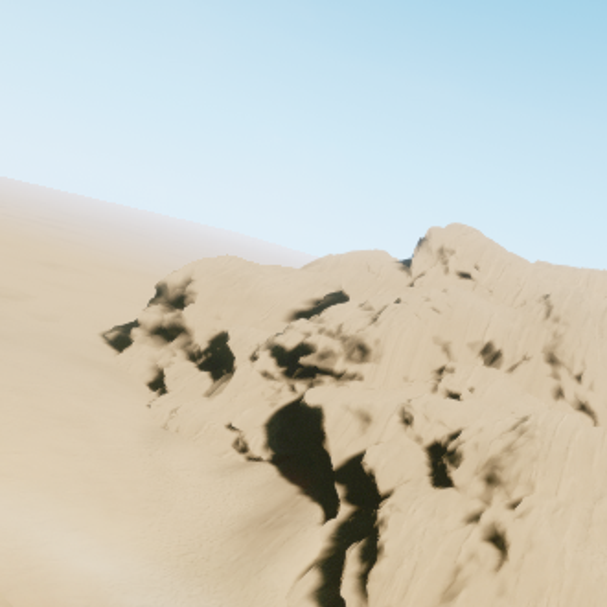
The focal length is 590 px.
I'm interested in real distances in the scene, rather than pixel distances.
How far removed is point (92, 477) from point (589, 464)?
105 feet

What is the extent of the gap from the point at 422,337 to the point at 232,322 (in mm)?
26022

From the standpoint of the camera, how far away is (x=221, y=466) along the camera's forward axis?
48.6 meters

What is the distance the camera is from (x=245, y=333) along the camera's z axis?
64500 mm

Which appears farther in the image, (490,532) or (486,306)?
(486,306)

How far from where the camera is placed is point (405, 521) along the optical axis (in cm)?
3212

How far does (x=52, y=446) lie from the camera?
132 feet

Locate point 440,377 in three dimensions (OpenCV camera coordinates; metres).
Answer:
(12.40, 6.75, 51.14)

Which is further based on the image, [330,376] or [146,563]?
[330,376]

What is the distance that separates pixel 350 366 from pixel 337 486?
14274 millimetres

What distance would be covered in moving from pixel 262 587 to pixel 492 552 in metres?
12.5

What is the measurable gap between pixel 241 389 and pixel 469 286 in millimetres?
26146

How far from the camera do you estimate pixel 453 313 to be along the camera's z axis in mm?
52517

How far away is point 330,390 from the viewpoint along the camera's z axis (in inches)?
2004

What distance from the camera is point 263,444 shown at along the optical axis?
50.8m

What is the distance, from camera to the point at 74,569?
99.1 ft

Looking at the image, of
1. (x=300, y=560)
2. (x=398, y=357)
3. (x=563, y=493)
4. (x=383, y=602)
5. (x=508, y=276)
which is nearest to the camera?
(x=383, y=602)

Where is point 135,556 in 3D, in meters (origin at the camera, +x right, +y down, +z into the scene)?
(-9.05, 14.04, 33.44)

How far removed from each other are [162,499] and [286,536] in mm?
9341

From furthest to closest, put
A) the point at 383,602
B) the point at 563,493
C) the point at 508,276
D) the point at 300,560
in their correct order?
the point at 508,276
the point at 300,560
the point at 563,493
the point at 383,602

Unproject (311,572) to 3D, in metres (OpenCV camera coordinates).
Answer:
(0.64, 15.32, 33.14)

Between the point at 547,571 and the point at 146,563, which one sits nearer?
the point at 547,571

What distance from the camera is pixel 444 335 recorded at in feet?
171
